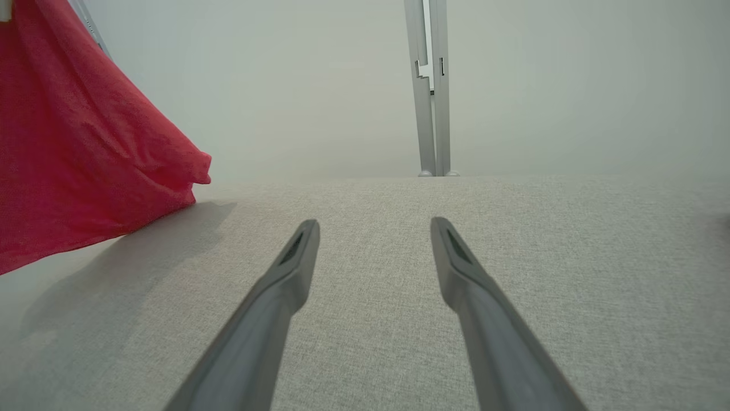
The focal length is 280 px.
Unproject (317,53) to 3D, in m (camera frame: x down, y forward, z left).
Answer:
(-0.365, 0.678, 0.116)

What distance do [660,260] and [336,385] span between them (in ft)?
0.880

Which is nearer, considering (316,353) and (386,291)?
(316,353)

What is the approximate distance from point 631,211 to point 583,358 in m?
0.190

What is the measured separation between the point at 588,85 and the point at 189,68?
3.305 feet

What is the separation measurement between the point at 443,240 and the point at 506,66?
0.600 metres

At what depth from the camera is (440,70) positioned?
0.604 metres

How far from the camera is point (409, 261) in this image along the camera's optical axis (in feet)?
0.871

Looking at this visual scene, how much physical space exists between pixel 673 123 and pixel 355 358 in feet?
2.344

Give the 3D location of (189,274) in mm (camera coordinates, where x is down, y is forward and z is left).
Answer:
(80, 316, 199)

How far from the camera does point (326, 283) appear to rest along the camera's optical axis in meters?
0.261

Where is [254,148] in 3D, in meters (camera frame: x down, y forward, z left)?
(-0.178, 0.897, 0.355)

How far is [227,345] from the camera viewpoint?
0.201ft

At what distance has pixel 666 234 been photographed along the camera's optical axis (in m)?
0.238

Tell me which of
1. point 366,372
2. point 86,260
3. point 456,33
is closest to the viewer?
point 366,372

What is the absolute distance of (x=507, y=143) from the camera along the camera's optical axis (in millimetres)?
633

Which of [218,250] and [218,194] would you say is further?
[218,194]

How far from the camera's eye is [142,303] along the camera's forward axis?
0.962 ft

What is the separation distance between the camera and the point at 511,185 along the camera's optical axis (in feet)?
1.189

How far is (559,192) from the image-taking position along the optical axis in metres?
0.328

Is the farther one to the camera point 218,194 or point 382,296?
point 218,194

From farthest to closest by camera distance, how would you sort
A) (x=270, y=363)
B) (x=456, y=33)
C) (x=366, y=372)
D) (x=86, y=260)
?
(x=456, y=33), (x=86, y=260), (x=366, y=372), (x=270, y=363)

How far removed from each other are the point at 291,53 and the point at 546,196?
654mm
